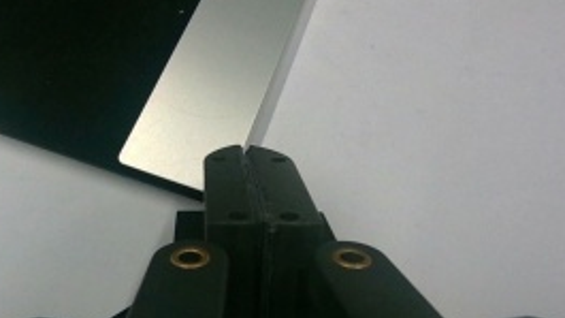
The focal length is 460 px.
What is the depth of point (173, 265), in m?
0.071
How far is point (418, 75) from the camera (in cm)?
13.6
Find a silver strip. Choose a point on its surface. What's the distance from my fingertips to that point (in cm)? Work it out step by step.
Where the fingertips would meet: pixel (235, 187), depth ≈ 10.8 cm
Silver strip: pixel (207, 112), depth ≈ 13.0 cm
Ahead = object depth − fingertip depth = 13.0 − 10.8 = 2.2 cm
Right of the fingertips ≈ -0.7 cm
Down from the fingertips ≈ -2.2 cm
Distance = √(ahead² + right² + down²) = √(2.2² + (-0.7)² + (-2.2)²) = 3.2 cm
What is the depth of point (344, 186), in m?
0.121
